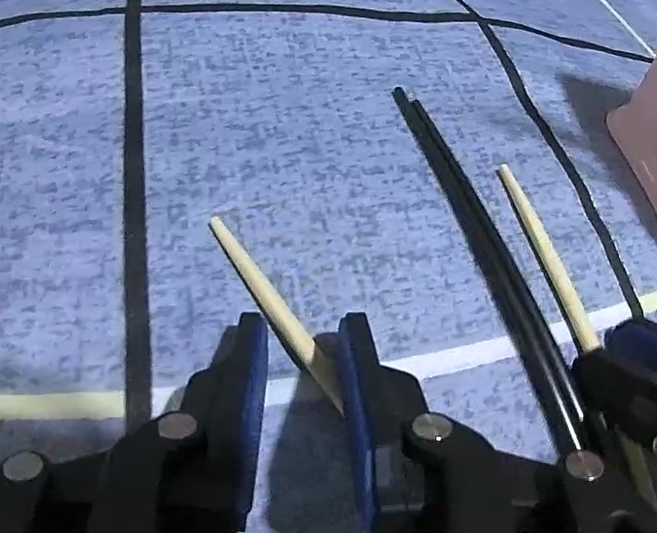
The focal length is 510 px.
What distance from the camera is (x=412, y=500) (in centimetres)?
7.2

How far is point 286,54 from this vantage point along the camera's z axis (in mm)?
185

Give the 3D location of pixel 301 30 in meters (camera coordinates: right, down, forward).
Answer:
(-0.010, -0.098, 0.195)

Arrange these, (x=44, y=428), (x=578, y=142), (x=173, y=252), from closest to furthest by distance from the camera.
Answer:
(x=44, y=428) < (x=173, y=252) < (x=578, y=142)

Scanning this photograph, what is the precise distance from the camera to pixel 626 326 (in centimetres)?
14.4

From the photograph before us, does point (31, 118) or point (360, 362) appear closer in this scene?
point (360, 362)

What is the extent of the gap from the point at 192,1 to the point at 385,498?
20.4 cm

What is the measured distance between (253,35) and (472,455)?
174mm

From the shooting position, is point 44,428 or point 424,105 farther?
point 424,105

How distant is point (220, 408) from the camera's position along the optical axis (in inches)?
3.45

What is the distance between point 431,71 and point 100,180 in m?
0.14

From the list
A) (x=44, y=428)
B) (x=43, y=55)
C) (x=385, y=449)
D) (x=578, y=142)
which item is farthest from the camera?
(x=578, y=142)

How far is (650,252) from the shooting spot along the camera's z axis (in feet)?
0.57

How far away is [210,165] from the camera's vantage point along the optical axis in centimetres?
15.1

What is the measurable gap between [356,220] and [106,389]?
0.09 metres

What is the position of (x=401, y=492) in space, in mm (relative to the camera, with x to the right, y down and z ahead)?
(12, 36, 73)

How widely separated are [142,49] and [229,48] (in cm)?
3.4

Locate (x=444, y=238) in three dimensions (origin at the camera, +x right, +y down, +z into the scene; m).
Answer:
(0.036, -0.008, 0.156)

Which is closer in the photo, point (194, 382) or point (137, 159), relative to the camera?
point (194, 382)

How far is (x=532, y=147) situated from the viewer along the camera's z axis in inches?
7.37

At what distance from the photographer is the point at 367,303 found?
0.457 ft

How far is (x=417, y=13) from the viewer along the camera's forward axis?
21.9 cm

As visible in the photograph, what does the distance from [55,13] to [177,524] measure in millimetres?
202
